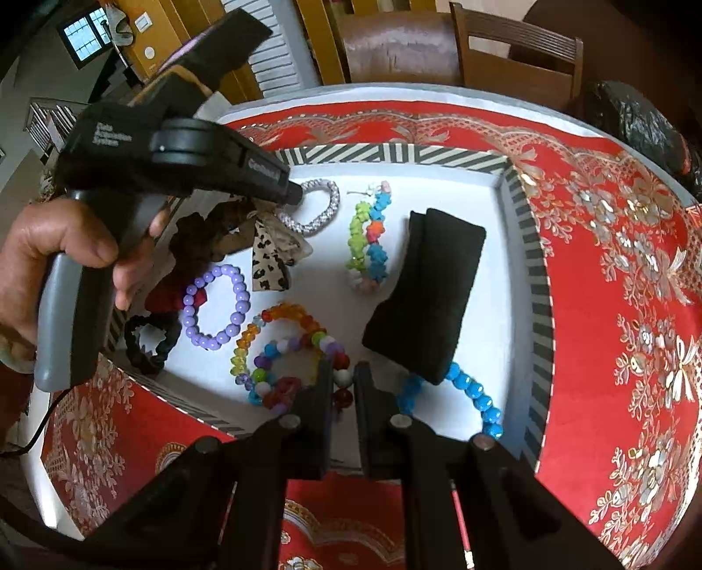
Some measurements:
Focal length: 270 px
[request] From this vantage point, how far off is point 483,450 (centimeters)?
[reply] 6.0 cm
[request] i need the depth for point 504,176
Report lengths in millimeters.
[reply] 175 mm
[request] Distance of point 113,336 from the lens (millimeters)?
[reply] 186 mm
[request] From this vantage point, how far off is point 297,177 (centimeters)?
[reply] 24.5 cm
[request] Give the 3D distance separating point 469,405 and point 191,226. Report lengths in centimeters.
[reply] 24.3 cm
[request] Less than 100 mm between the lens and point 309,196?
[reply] no
